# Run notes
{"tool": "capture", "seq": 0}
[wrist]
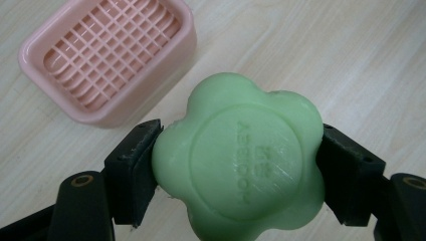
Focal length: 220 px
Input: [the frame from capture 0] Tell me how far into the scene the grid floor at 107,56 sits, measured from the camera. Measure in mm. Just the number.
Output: 176
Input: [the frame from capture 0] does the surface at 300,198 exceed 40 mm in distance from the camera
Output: Yes
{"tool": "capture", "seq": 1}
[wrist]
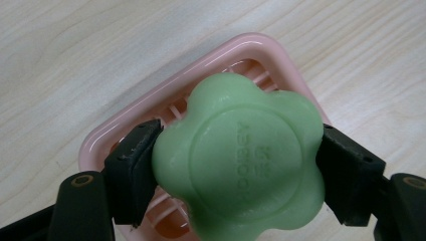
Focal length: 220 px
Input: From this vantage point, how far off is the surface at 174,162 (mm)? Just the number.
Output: 71
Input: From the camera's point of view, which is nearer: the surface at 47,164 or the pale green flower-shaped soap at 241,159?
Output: pale green flower-shaped soap at 241,159
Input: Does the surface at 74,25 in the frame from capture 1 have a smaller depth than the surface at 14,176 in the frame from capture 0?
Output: Yes
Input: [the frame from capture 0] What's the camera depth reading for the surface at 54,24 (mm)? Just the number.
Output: 164
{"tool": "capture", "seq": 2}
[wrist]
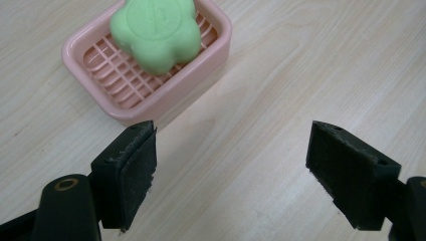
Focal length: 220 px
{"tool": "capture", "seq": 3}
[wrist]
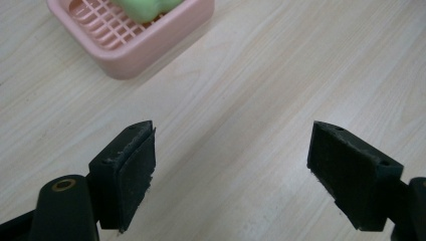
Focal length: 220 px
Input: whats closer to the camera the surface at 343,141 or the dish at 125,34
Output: surface at 343,141
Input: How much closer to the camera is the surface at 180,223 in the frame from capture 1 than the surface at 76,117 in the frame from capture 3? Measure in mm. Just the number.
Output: 36
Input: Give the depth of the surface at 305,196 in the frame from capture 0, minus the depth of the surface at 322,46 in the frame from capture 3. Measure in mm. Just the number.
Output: -134
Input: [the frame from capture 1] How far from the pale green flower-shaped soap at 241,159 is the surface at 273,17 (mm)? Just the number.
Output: 112
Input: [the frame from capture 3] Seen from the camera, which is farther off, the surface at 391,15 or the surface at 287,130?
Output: surface at 391,15
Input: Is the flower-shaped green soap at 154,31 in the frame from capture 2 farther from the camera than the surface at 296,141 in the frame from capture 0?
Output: Yes
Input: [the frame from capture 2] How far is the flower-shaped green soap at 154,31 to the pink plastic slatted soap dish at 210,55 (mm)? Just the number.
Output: 45
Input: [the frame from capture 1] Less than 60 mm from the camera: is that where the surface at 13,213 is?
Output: No
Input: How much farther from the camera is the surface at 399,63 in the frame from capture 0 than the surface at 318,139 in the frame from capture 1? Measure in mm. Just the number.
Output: 129
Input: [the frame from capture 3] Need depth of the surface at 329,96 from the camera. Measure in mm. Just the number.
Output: 199
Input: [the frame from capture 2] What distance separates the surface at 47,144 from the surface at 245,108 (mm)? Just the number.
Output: 171
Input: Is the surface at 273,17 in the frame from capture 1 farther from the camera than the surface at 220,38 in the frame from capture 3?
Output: No
